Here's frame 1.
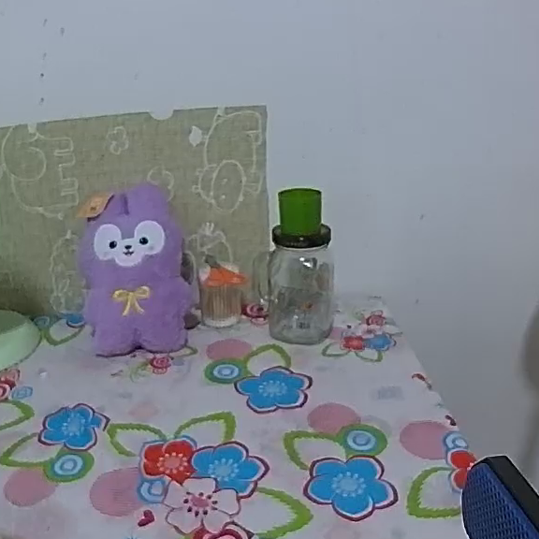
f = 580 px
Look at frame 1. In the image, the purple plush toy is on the left.
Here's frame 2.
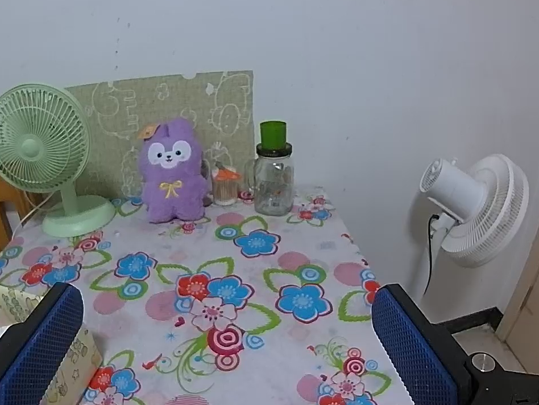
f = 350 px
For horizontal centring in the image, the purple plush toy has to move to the right.
